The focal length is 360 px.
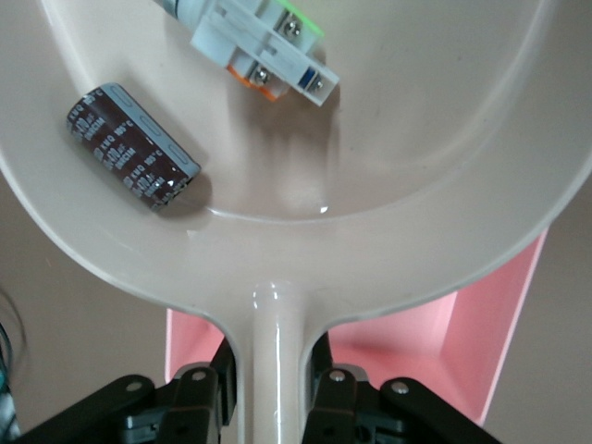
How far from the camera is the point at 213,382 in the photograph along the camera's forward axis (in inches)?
4.48

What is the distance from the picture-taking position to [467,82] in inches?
5.75

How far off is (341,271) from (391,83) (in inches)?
3.20

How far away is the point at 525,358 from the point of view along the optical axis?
45.1cm

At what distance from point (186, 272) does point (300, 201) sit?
2.45 inches

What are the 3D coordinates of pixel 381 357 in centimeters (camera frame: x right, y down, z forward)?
(10.1, 16.1, 43.8)

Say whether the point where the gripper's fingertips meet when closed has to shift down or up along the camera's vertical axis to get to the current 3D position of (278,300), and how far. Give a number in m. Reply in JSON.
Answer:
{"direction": "up", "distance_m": 0.034}

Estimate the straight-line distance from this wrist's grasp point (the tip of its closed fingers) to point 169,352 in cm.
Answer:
22.5

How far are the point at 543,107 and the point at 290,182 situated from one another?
105 millimetres

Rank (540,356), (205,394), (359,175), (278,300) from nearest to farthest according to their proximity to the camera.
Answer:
(205,394)
(278,300)
(359,175)
(540,356)

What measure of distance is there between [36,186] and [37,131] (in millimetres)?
21

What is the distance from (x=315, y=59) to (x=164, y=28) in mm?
63

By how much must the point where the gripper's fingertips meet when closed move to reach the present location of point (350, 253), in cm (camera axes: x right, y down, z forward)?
(3.2, -5.0, -0.9)

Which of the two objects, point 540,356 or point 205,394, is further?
point 540,356

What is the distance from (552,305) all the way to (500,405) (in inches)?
5.99

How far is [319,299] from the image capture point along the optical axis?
13.8cm

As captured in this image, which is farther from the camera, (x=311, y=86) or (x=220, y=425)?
(x=311, y=86)

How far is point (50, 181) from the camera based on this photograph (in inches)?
4.94

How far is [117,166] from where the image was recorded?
0.144 meters

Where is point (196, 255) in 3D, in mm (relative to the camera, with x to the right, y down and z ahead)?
(-42, 12, 149)

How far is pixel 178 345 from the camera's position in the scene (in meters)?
0.366

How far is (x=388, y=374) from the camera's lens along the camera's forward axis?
412 mm

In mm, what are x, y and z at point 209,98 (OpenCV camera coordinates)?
(-39, -56, 157)

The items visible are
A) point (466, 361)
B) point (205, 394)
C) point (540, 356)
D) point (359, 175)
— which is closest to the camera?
point (205, 394)

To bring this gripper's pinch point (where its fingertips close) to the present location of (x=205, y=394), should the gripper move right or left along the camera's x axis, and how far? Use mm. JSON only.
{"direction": "left", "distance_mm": 17}

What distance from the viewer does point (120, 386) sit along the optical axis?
0.358 ft

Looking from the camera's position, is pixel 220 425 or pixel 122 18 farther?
pixel 122 18
